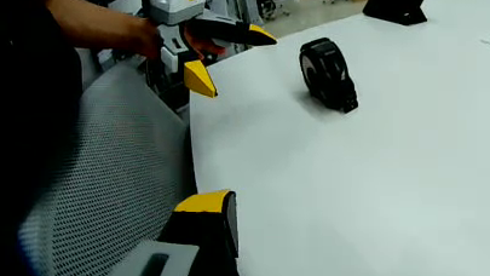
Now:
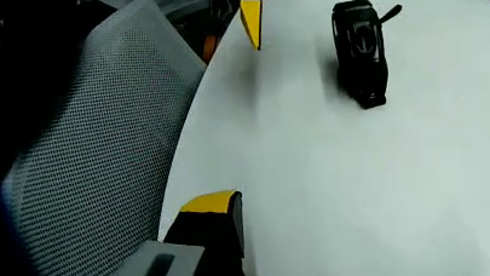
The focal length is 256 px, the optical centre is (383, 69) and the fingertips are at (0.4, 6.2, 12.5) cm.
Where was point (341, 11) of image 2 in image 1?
[308, 48]
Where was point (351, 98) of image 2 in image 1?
[330, 109]
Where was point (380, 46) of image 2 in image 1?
[344, 67]
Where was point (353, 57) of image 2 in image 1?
[329, 78]
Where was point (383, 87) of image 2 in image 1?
[354, 95]
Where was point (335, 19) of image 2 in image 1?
[306, 55]
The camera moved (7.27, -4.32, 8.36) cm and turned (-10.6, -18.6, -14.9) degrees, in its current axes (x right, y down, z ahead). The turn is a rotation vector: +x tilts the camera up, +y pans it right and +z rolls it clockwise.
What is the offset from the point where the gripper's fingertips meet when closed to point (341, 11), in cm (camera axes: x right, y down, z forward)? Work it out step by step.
In image 1: (308, 48)
Lens distortion: small
Corrected for the turn = (308, 48) rotated by (10.6, 18.6, 14.9) degrees = (405, -7)
Disparity in x = 405 - 341 = 64 px
Pixels from centre = 405 - 383 = 22 px
Depth = (focal length × move right - pixels from centre × move ahead) / disparity = (256 × 7.27 - 22 × 8.36) / 64 = (1861.12 - 183.92) / 64 = 1677.2 / 64 = 26.2 cm
Right of the camera ≈ -4.4 cm
Down from the camera ≈ -6.1 cm
Offset = (right, down, depth) - fingertips = (-4.4, -6.1, 26.2) - (0.4, 6.2, 12.5) = (-4.8, -12.3, 13.7) cm
Between the fingers? no
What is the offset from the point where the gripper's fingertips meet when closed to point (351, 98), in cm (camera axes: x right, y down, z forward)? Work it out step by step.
In image 1: (330, 109)
Lens distortion: small
Corrected for the turn = (330, 109) rotated by (10.6, 18.6, 14.9) degrees = (411, 57)
Disparity in x = 411 - 351 = 60 px
Pixels from centre = 411 - 383 = 28 px
Depth = (focal length × move right - pixels from centre × move ahead) / disparity = (256 × 7.27 - 28 × 8.36) / 60 = (1861.12 - 234.08) / 60 = 1627.04 / 60 = 27.1 cm
Right of the camera = (x - centre x) × depth / focal length = (351 - 383) × 27.1 / 256 = -3.4 cm
Down from the camera = (y - centre y) × depth / focal length = (98 - 69) × 27.1 / 256 = 3.1 cm
Offset = (right, down, depth) - fingertips = (-3.4, 3.1, 27.1) - (0.4, 6.2, 12.5) = (-3.8, -3.1, 14.6) cm
Between the fingers? no
